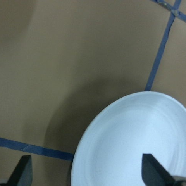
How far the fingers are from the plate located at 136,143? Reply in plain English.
The gap is 14.9 cm.
